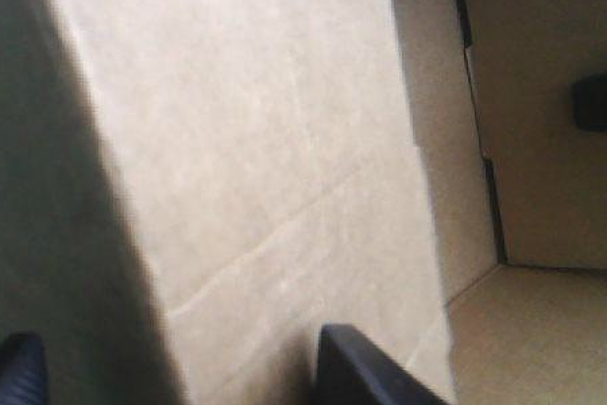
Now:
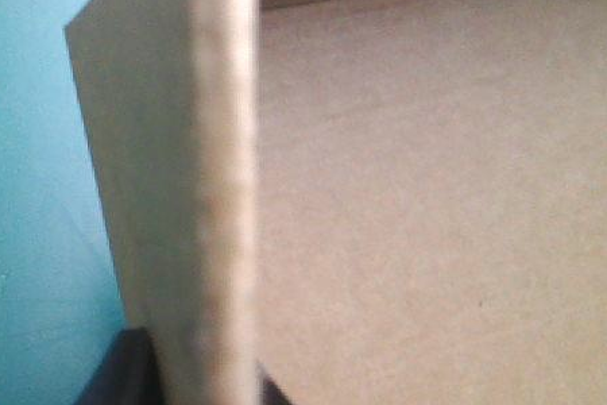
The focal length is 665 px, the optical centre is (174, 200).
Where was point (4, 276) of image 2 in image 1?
out of view
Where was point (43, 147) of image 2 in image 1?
out of view
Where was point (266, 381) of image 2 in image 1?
on the gripper
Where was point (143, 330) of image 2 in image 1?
on the gripper
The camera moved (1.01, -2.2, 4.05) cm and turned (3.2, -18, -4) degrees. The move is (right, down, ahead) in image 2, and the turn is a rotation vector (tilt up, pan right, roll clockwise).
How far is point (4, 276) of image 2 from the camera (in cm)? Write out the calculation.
Same point in image 1: out of view, so can't triangulate
Depth by eye: about 28.2 cm
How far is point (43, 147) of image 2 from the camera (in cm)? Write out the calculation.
Same point in image 1: out of view, so can't triangulate
Depth by eye: about 30.0 cm
